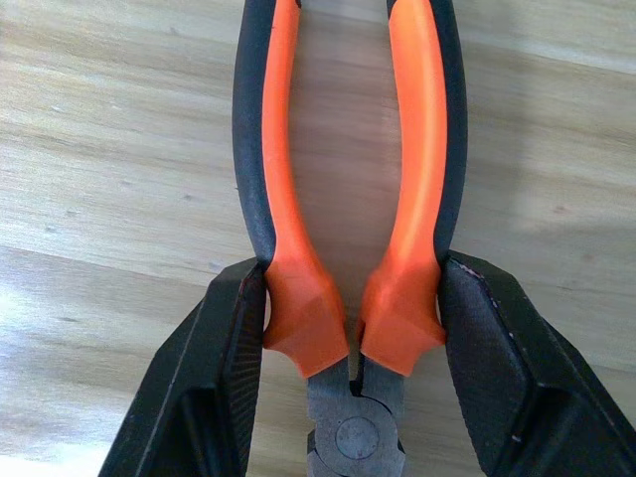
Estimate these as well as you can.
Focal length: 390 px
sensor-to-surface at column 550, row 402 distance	5.9 centimeters
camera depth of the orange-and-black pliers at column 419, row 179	8.5 centimeters
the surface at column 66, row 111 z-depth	10.8 centimeters
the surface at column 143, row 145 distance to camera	10.9 centimeters
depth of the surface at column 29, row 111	10.7 centimeters
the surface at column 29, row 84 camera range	10.7 centimeters
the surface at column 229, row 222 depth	10.9 centimeters
